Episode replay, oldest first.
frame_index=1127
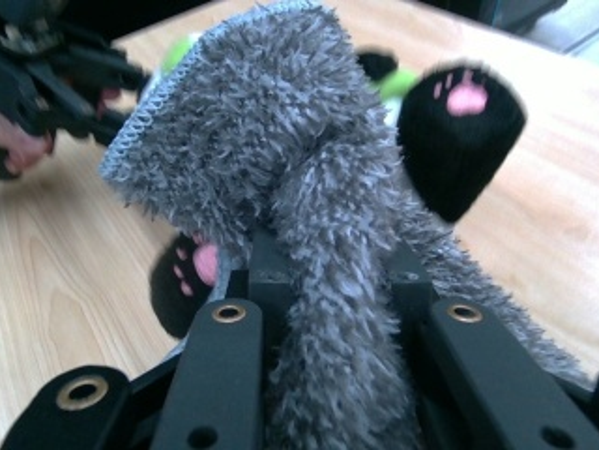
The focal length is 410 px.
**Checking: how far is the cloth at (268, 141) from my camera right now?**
About 0.093 m from the camera.

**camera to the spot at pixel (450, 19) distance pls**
Somewhere near 0.450 m.

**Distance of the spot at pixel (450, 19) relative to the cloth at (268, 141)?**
About 0.447 m.

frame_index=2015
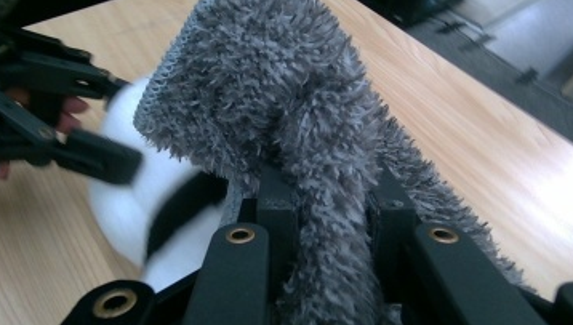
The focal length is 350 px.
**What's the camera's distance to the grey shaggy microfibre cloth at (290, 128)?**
The depth is 0.089 m.

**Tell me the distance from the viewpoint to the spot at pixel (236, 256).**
The camera is 0.066 m from the spot at pixel (236, 256).

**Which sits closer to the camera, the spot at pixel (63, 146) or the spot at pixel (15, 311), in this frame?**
The spot at pixel (63, 146), it seems.

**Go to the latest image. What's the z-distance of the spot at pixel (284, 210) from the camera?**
Its depth is about 0.077 m.

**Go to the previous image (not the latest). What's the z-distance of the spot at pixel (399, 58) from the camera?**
Around 0.406 m.

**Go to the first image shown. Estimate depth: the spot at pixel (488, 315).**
That's 0.072 m.

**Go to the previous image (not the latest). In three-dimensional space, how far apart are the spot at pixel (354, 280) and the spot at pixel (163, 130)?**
It's about 0.057 m.

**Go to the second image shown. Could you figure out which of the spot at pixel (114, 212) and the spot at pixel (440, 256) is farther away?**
The spot at pixel (114, 212) is more distant.

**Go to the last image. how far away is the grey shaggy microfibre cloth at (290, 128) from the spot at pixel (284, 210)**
It's about 0.023 m.

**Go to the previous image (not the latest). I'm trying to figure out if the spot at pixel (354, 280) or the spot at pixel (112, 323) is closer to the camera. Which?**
It looks like the spot at pixel (354, 280) is nearer.

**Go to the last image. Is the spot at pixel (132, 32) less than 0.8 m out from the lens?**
yes

